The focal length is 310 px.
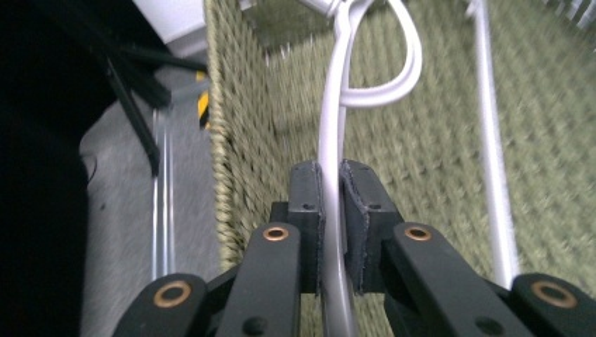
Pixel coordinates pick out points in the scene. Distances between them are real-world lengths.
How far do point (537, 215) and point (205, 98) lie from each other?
3.936 feet

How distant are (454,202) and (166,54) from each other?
1188 mm

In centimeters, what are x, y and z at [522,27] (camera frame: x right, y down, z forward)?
(18.4, -11.6, 24.9)

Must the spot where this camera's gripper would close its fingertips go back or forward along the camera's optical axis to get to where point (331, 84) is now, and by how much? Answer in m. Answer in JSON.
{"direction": "forward", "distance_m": 0.045}

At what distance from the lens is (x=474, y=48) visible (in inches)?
9.95

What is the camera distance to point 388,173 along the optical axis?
22.9cm

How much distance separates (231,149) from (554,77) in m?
0.240

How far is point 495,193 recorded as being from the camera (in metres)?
0.198

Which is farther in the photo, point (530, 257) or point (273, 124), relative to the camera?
point (273, 124)

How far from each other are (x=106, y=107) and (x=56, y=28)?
1.028 ft

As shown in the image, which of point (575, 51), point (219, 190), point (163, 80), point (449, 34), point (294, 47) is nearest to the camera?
point (219, 190)

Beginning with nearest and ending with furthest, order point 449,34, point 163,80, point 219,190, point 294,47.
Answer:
point 219,190
point 449,34
point 294,47
point 163,80

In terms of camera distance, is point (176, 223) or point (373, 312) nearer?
point (373, 312)

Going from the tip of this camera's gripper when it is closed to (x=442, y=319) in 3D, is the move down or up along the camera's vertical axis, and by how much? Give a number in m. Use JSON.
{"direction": "down", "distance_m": 0.017}

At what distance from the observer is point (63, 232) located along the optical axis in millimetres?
993

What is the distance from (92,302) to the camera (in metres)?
0.963

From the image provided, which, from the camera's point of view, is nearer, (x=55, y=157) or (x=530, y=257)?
(x=530, y=257)

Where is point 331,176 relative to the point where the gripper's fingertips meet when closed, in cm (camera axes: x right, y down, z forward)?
(0.3, -0.5, 0.4)

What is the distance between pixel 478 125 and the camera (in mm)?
224

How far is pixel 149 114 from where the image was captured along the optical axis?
1.253 meters

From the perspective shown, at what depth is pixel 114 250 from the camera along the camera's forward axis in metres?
1.026

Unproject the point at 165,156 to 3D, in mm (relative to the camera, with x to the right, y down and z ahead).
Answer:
(-503, -46, 1149)

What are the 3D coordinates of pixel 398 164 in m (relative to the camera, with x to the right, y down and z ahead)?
(0.075, -0.003, 0.230)

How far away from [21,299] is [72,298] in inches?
6.01

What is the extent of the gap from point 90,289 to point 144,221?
0.266 metres

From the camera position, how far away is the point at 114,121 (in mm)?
1313

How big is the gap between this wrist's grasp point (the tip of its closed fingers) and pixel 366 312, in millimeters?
119
